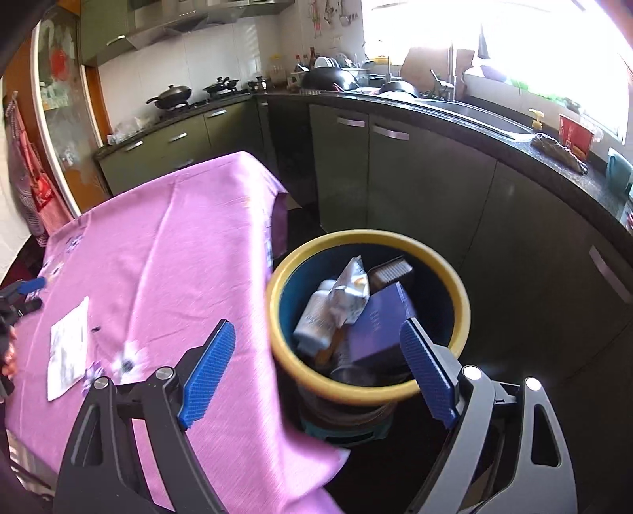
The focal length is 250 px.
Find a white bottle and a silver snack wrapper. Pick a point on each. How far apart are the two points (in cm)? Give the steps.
White bottle: pixel (315, 329), depth ~ 28.0 cm
Silver snack wrapper: pixel (348, 299), depth ~ 27.2 cm
Difference in the image plane ~ 5.2 cm
Depth difference = 28.0 - 27.2 = 0.8 cm
Distance = sqrt(difference in the image plane**2 + depth difference**2) = sqrt(5.2**2 + 0.8**2) = 5.3 cm
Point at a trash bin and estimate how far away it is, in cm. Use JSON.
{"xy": [438, 297], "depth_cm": 27.8}
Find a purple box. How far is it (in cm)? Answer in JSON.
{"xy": [374, 334], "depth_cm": 25.3}
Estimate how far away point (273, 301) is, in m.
0.265
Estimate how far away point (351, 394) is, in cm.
18.4
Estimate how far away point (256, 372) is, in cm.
16.1
